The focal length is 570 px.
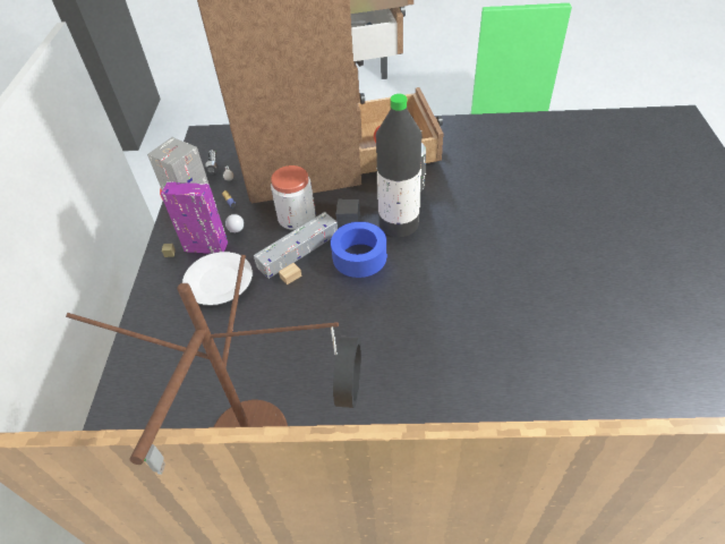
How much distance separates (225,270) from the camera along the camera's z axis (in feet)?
3.887

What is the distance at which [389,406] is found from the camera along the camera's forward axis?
0.965 meters

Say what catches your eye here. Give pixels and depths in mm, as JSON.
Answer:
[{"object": "box", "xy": [296, 245], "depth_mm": 1174}, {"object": "cube", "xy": [347, 212], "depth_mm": 1221}]

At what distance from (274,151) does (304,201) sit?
0.438 ft

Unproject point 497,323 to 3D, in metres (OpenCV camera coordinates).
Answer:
(0.254, 0.097, 1.067)

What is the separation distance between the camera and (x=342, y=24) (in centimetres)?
105.8

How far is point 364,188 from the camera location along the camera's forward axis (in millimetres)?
1341

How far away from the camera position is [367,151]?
1.311 metres

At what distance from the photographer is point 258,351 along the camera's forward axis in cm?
105.1

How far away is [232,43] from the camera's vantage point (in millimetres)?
1043

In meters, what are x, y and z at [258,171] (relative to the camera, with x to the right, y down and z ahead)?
(-0.230, -0.223, 1.264)

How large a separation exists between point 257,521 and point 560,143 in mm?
1103

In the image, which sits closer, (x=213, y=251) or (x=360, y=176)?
(x=213, y=251)

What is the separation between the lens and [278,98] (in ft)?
3.746

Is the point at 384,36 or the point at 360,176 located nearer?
the point at 384,36

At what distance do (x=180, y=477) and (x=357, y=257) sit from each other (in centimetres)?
53.2

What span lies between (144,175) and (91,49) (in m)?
0.564

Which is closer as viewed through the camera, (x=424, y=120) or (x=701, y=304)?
(x=701, y=304)
